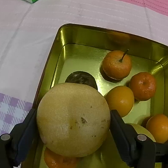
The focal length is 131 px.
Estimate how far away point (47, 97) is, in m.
0.101
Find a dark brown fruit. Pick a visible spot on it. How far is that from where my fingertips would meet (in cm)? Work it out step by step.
Where the fingertips would meet: pixel (73, 110), depth ≈ 13.1 cm
Dark brown fruit: pixel (80, 79), depth ≈ 15.2 cm
Ahead = object depth − fingertip depth = 15.2 − 13.1 = 2.1 cm
Right of the fingertips ≈ 0.9 cm
Down from the fingertips ≈ -3.2 cm
Straight-line distance = √(ahead² + right² + down²) = √(2.1² + 0.9² + (-3.2)²) = 3.9 cm
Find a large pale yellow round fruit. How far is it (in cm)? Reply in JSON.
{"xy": [73, 124], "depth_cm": 8.9}
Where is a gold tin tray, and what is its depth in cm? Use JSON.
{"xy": [115, 33], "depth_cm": 14.9}
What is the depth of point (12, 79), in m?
0.179
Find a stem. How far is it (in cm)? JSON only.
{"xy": [121, 59], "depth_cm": 15.1}
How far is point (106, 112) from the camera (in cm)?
9.9
